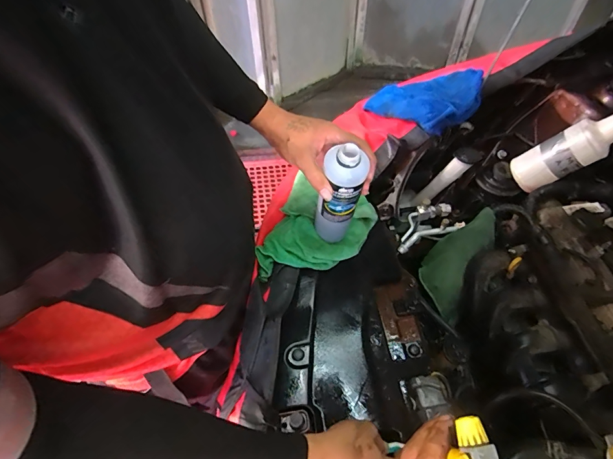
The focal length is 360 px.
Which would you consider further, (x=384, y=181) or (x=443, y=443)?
(x=384, y=181)

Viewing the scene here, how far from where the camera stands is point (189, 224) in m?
0.332

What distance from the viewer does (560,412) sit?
501mm

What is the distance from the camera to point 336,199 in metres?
0.500

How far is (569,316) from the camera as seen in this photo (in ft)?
1.932

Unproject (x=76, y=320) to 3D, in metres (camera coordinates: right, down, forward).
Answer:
(-0.192, 0.078, 0.317)

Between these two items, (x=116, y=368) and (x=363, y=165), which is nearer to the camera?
(x=116, y=368)

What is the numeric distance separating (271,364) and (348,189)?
10.29 inches

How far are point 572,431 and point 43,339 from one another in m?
0.660

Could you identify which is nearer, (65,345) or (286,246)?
(65,345)

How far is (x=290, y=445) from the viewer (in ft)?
1.110

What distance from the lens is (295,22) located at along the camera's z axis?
6.106ft

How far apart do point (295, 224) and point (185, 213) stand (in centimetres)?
31.0

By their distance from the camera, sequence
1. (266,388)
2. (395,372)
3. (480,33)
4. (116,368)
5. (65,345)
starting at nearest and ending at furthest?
(65,345), (116,368), (266,388), (395,372), (480,33)

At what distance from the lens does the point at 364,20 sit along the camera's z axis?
6.632 ft

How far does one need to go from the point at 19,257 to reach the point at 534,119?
0.972m

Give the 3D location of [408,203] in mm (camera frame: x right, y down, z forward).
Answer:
(259, -64, 898)

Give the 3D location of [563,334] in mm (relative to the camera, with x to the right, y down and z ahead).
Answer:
(444, 182, 583)

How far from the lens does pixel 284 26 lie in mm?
1854

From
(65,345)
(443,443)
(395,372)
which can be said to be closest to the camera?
(443,443)

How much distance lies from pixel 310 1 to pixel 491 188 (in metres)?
1.529

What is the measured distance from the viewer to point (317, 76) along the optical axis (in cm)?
192.2

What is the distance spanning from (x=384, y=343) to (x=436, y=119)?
1.551 ft
